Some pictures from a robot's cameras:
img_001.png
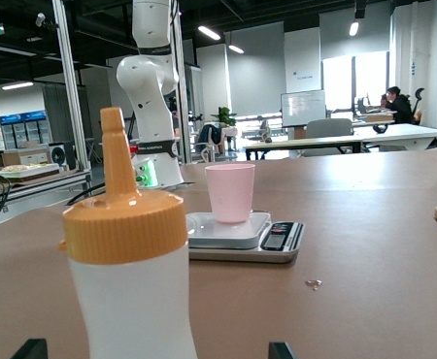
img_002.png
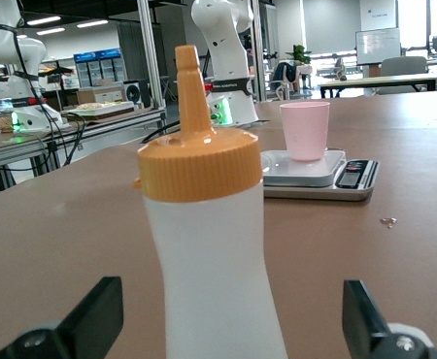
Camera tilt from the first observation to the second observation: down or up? down
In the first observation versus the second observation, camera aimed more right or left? right
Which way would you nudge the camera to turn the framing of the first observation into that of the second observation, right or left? left
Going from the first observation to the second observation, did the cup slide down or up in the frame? up
